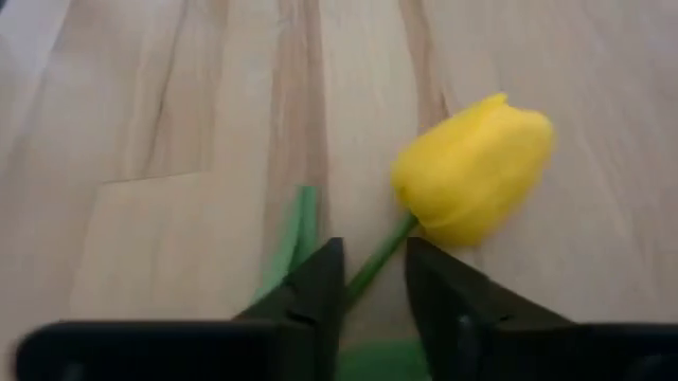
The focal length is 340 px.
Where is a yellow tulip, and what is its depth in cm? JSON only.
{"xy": [467, 169], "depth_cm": 7.8}
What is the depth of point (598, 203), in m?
0.094
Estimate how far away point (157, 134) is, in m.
0.118
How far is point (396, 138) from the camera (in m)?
0.108
